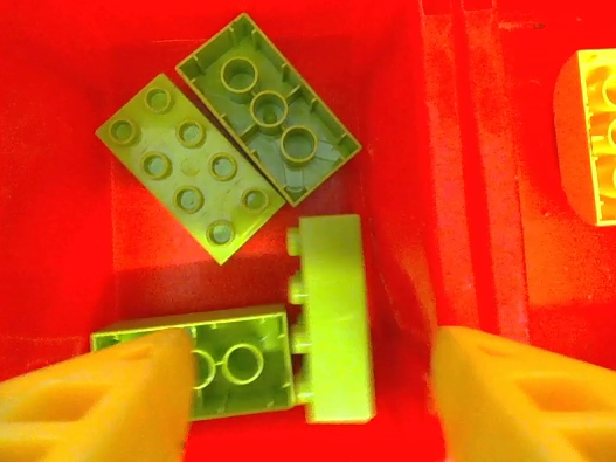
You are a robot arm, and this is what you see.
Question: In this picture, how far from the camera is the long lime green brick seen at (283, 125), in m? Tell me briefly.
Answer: Maybe 0.160 m.

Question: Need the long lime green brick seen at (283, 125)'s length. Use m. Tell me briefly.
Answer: Roughly 0.062 m.

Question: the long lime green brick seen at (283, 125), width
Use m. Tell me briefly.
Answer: 0.031 m

